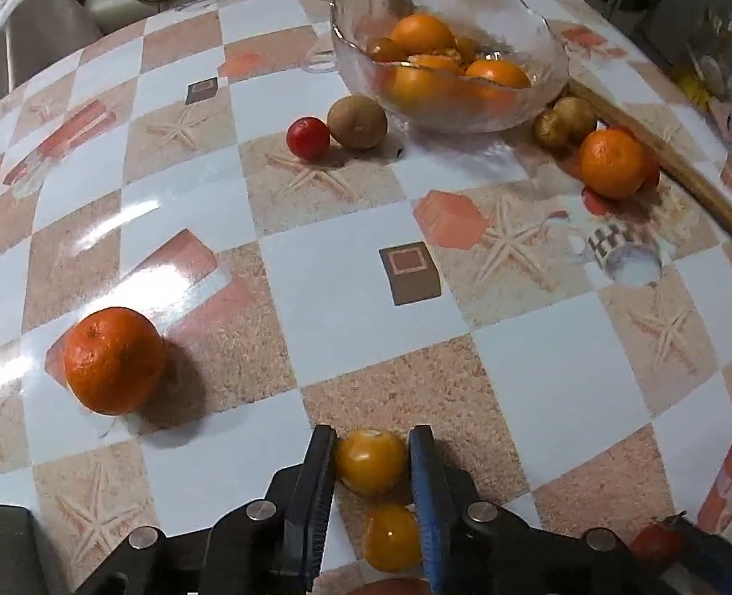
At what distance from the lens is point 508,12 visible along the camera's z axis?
181 mm

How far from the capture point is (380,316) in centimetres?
14.2

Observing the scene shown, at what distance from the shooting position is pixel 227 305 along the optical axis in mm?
143

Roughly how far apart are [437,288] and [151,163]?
0.158 metres

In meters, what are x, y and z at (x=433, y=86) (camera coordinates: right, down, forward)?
(0.027, -0.087, 0.142)

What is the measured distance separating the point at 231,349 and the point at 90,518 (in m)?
0.092

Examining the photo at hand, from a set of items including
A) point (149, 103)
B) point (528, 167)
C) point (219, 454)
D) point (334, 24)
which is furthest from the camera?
point (149, 103)

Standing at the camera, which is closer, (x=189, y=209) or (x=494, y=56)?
(x=189, y=209)

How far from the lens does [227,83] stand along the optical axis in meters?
0.203

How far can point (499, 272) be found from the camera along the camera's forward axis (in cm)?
15.2

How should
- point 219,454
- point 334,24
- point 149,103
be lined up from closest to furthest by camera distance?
point 219,454 → point 334,24 → point 149,103

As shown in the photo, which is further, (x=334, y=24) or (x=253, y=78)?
(x=253, y=78)

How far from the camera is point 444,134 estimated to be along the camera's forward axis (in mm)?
184

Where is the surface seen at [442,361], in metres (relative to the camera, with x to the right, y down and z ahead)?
(0.027, 0.023, 0.136)

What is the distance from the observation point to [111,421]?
12.2 cm

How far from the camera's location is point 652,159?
167 mm

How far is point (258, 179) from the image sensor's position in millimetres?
168

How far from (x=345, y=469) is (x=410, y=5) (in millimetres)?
254

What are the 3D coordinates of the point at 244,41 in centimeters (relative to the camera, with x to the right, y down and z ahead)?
(-8.6, -18.5, 22.5)

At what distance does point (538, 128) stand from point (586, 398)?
0.443 feet

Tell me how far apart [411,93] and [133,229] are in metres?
0.138

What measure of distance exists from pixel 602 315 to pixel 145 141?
0.813 ft

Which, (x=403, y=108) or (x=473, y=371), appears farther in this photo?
(x=403, y=108)
